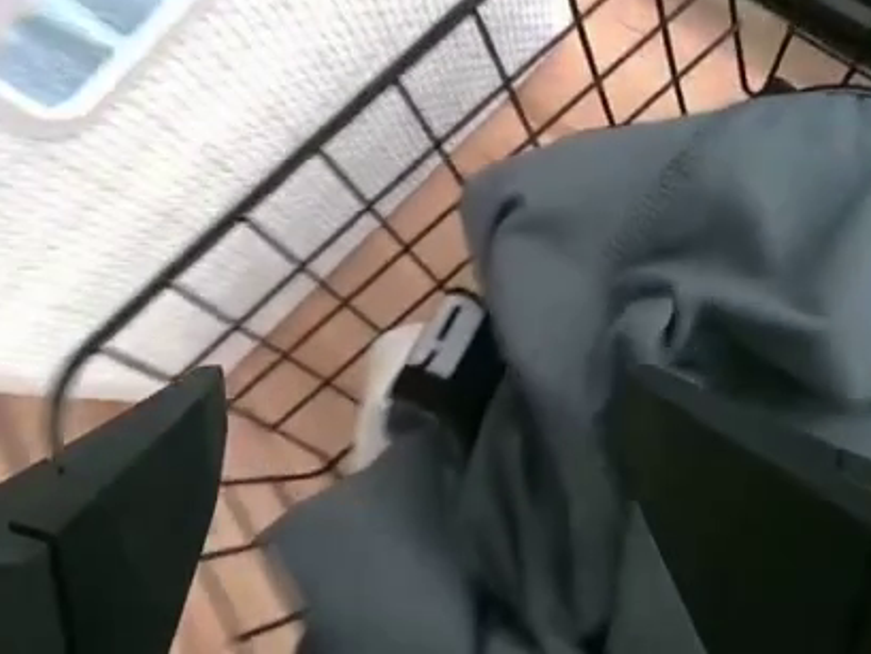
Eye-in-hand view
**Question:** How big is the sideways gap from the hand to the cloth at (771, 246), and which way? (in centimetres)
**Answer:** right 7.1 cm

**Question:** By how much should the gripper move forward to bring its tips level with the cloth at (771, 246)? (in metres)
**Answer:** roughly 0.037 m

